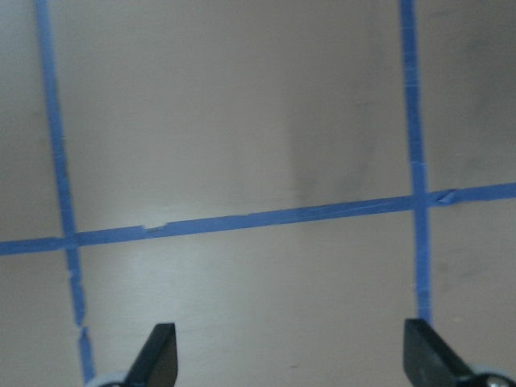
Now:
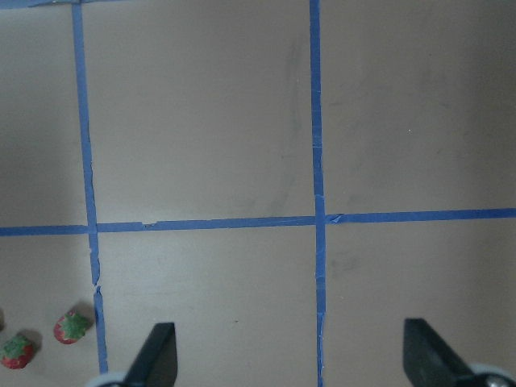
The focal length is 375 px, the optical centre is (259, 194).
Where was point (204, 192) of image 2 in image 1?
[235, 171]
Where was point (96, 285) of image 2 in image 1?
[80, 326]
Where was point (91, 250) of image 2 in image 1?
[70, 274]
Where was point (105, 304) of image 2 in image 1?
[95, 353]
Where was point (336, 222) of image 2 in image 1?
[446, 202]
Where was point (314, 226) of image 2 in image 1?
[410, 212]
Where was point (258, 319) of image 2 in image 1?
[331, 362]
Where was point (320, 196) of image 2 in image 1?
[418, 164]
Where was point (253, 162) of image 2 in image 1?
[309, 118]
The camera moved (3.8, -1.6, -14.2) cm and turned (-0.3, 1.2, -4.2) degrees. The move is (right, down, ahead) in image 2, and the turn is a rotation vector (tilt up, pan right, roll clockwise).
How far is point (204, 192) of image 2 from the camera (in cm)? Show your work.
Same point in image 1: (235, 171)
Lens distortion: small
Corrected for the turn = (235, 171) rotated by (0.3, -1.2, 4.2) degrees = (229, 167)
Disparity in x = 229 - 204 = 25 px
Pixels from centre = 229 - 259 = -30 px
Depth = (focal length × move right - pixels from centre × move ahead) / disparity = (375 × 3.8 - (-30) × (-14.2)) / 25 = (1425 - 426) / 25 = 999 / 25 = 40.0 cm
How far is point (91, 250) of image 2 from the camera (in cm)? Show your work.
Same point in image 1: (70, 274)
Lens distortion: small
Corrected for the turn = (70, 274) rotated by (0.3, -1.2, 4.2) degrees = (55, 258)
Disparity in x = 55 - 91 = -36 px
Pixels from centre = 55 - 259 = -204 px
Depth = (focal length × move right - pixels from centre × move ahead) / disparity = (375 × 3.8 - (-204) × (-14.2)) / (-36) = (1425 - 2896.8) / (-36) = -1471.8 / (-36) = 40.9 cm
